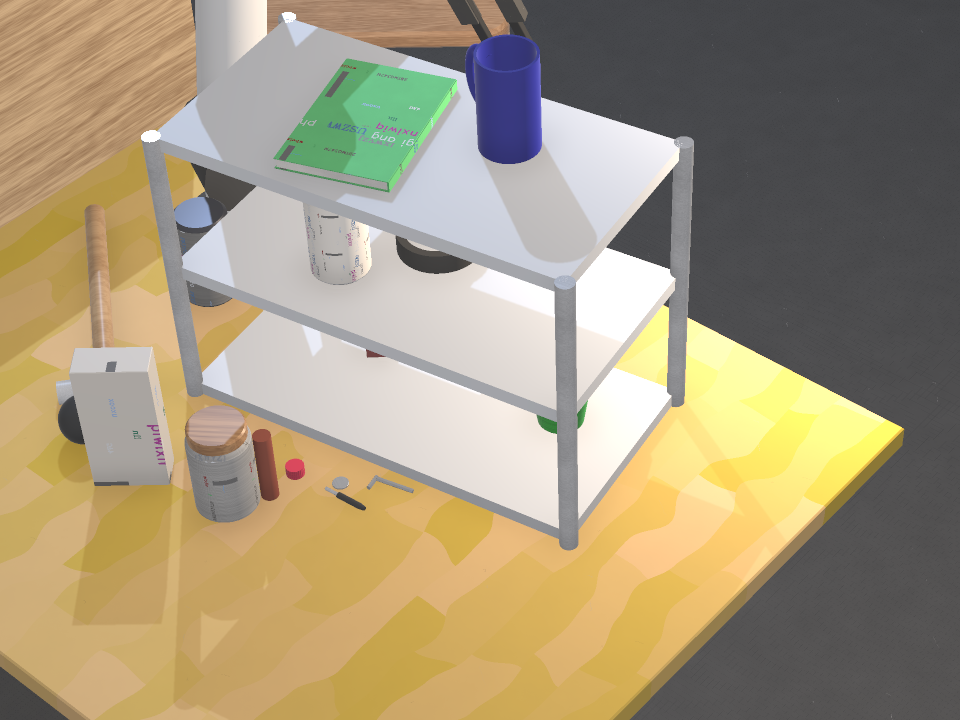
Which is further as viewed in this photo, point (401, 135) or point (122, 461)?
point (122, 461)

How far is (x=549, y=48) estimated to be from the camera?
160.48 inches

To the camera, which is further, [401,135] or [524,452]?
[524,452]

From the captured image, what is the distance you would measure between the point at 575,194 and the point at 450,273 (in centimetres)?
23.5

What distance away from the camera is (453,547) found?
225.1cm

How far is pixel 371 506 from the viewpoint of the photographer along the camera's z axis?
229.9 centimetres

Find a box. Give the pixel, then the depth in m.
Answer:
(122,415), 2.263 m

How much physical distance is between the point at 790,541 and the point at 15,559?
820mm

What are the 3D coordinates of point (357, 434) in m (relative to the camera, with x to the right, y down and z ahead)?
(-0.135, 0.082, 2.358)

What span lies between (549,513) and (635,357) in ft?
0.915

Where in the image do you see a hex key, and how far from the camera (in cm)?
(389,483), 231.9 cm

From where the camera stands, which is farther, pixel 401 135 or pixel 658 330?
pixel 658 330

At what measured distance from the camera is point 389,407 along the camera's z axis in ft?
7.835

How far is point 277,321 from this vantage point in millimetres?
2503

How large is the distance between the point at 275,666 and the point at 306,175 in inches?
19.45

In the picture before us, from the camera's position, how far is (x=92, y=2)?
8.961ft

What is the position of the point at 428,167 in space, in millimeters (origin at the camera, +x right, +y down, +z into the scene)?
(-52, -193, 2142)

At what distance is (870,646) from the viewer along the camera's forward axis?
9.749ft

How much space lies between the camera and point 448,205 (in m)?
2.096
